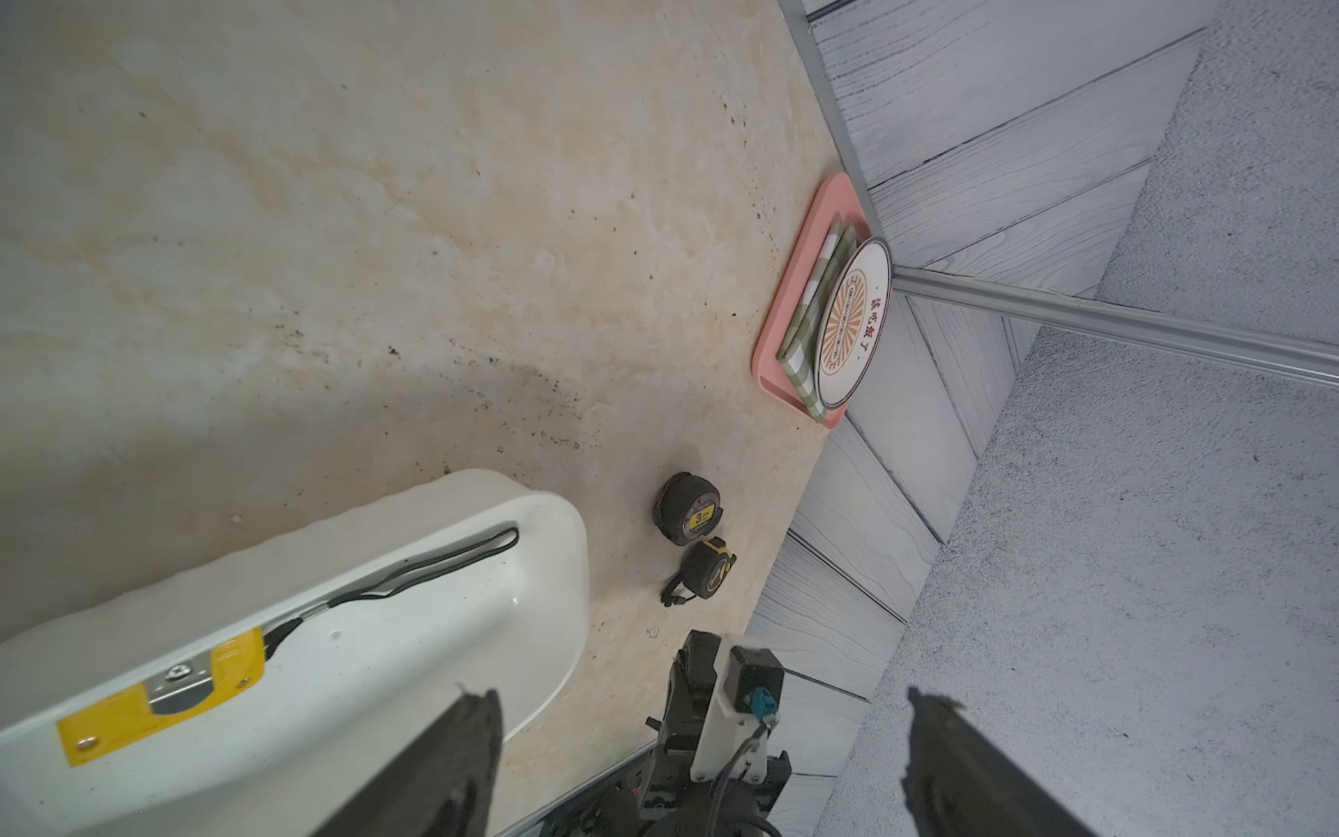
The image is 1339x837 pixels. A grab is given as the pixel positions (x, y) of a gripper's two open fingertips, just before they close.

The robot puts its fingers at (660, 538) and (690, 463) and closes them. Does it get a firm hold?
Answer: Yes

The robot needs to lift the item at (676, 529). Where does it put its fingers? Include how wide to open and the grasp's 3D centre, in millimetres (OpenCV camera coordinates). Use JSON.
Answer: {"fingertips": [[655, 543], [697, 463]], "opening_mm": 84, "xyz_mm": [-8, 55, 461]}

